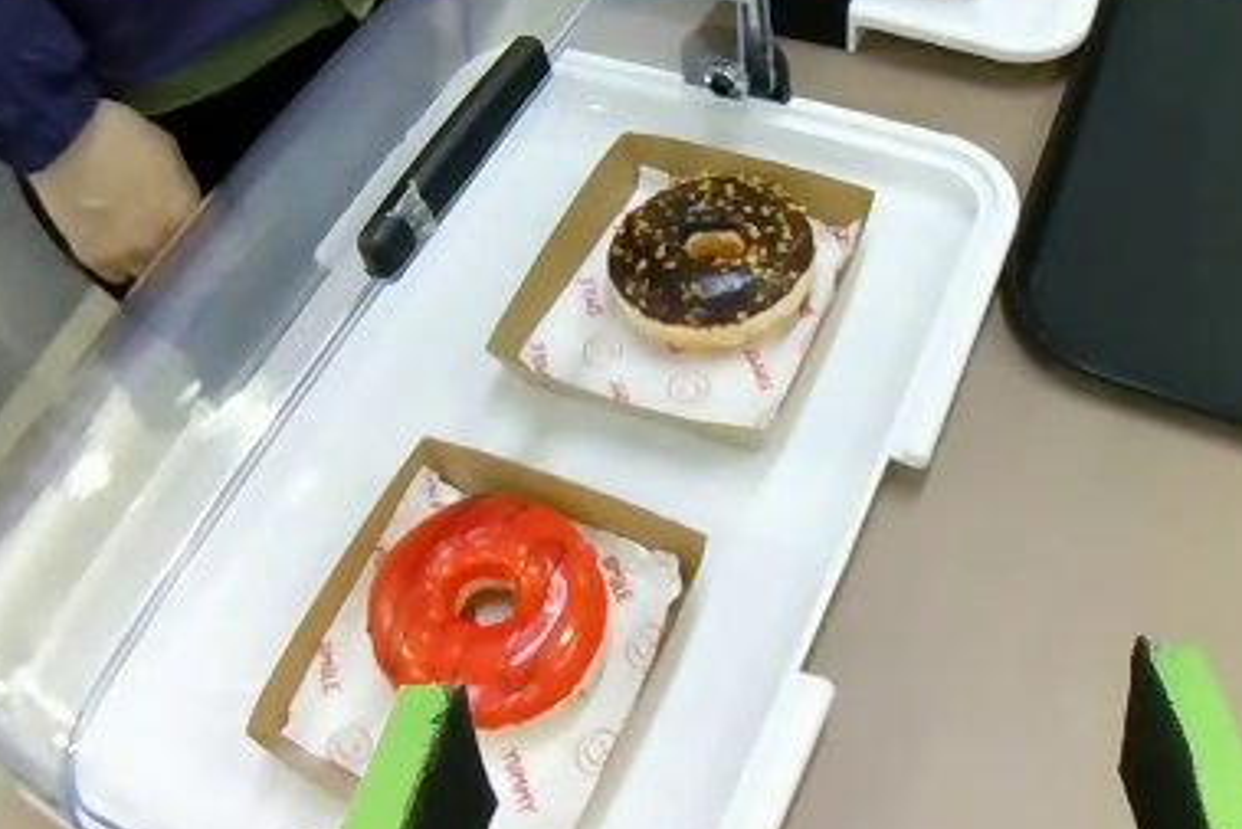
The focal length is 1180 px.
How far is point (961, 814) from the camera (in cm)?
41.0
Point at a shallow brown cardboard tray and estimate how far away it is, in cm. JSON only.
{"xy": [830, 201], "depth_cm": 55.6}
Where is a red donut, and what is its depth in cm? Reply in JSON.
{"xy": [483, 548], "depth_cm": 44.1}
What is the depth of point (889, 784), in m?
0.418
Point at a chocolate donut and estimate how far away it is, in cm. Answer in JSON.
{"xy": [716, 253], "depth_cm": 53.2}
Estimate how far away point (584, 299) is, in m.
0.543
